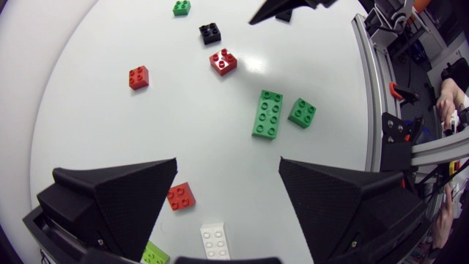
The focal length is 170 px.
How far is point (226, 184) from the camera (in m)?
0.22
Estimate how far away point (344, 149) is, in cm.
21.9
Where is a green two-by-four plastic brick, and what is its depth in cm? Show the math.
Location: (269, 106)
Edge pixels: (257, 112), (279, 117)
Span in the image = √((279 − 257)² + (117 − 112)²) = 23 px
Real span ≈ 3.1 cm
Distance = focal length × real span / span in the image = 170 × 3.1 / 23 = 22.9 cm
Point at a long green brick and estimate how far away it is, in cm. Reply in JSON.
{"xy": [155, 254], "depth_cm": 17.2}
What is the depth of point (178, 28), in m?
0.29
